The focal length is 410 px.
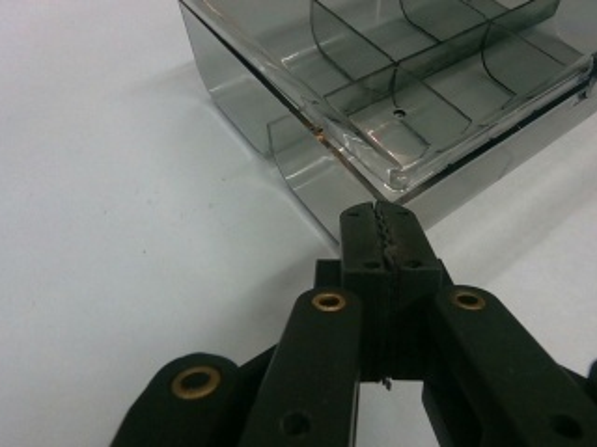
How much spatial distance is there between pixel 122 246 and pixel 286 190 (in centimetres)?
6.2

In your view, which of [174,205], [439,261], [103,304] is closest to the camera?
[439,261]

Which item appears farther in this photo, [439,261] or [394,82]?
[394,82]

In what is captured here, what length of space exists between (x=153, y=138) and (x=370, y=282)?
0.134 meters

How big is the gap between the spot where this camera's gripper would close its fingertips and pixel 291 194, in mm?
56

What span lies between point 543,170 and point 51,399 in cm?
19.3

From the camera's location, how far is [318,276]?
0.091 meters

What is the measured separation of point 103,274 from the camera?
0.470ft

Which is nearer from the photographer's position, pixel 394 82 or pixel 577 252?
pixel 577 252

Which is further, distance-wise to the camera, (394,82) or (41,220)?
(394,82)

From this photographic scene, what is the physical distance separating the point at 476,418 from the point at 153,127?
16.8cm

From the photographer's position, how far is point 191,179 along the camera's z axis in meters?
0.165

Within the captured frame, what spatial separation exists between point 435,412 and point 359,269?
0.030 meters

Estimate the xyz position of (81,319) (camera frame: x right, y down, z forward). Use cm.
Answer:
(-6.9, 3.1, 13.5)

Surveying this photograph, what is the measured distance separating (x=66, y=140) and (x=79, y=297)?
0.075 m

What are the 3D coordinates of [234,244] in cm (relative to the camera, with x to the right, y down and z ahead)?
(-2.3, 0.8, 14.8)

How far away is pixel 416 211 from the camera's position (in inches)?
4.50

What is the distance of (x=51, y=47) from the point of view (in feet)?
0.701

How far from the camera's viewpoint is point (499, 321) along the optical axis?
0.213 feet

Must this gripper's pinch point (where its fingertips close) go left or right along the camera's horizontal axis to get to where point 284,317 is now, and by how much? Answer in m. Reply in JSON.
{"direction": "left", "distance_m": 0.024}

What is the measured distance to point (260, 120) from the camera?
15.2 cm

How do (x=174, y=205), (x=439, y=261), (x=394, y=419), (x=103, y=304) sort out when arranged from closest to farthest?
(x=439, y=261) → (x=394, y=419) → (x=103, y=304) → (x=174, y=205)

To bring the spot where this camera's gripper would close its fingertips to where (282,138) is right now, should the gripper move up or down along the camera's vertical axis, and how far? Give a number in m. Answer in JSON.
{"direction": "up", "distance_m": 0.039}

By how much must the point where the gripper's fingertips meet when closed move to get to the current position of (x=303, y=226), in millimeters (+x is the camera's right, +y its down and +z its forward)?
(-18, -7, 39)

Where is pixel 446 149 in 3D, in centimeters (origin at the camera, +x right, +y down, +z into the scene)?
(3.9, -1.9, 10.2)

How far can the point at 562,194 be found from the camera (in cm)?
15.6

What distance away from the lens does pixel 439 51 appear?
7.39 inches
